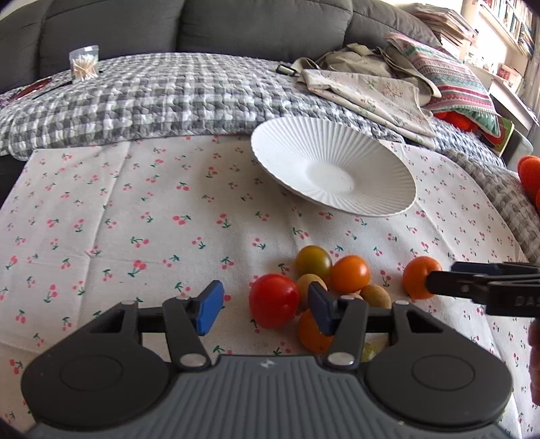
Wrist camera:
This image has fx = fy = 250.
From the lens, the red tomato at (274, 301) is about 0.157 meters away.
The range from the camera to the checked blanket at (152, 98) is 0.318 meters.
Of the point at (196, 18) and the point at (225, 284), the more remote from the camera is the point at (196, 18).
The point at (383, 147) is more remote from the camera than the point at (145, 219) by 0.108 meters.
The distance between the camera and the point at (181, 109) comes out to 0.328 meters.
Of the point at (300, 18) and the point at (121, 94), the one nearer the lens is the point at (121, 94).
